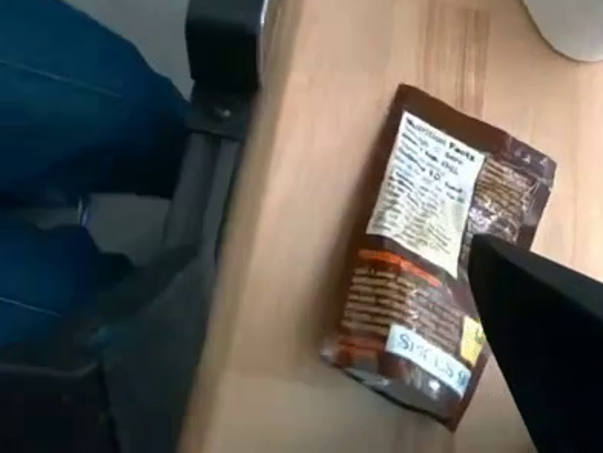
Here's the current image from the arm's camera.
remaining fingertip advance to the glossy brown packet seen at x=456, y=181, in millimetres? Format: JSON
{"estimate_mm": 99}
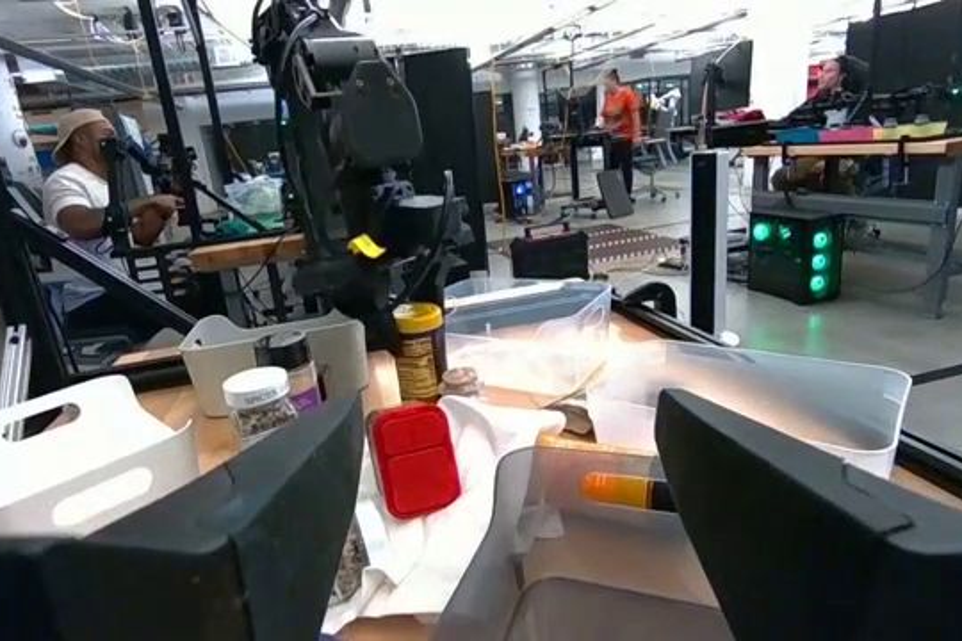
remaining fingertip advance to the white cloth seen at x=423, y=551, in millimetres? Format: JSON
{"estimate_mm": 169}
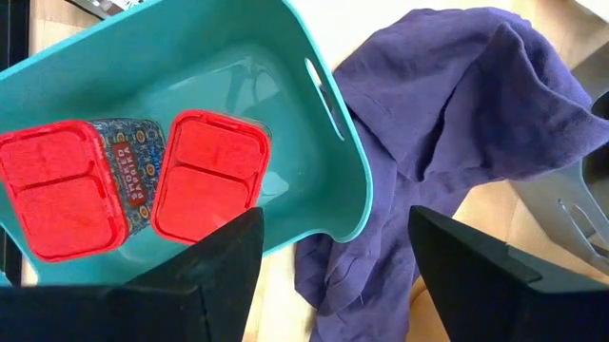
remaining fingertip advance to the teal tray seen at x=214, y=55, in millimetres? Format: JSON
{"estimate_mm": 125}
